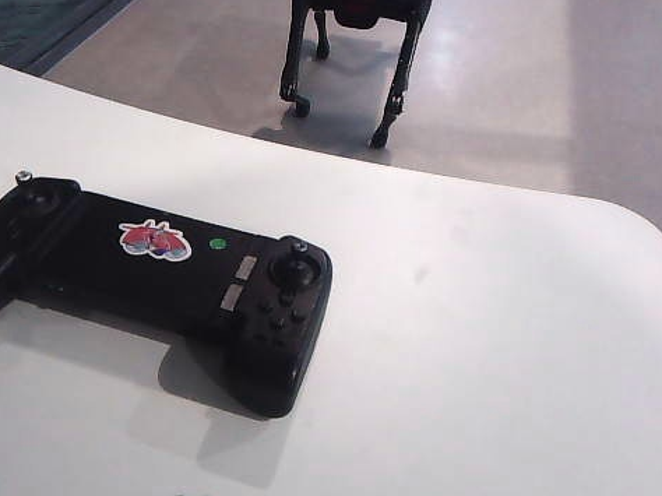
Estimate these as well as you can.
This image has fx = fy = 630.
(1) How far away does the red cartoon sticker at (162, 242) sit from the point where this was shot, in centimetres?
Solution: 38.9cm
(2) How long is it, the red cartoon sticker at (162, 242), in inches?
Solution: 1.7in
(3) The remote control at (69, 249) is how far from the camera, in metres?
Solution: 0.380m
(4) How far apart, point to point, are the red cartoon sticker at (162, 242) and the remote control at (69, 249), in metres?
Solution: 0.056m
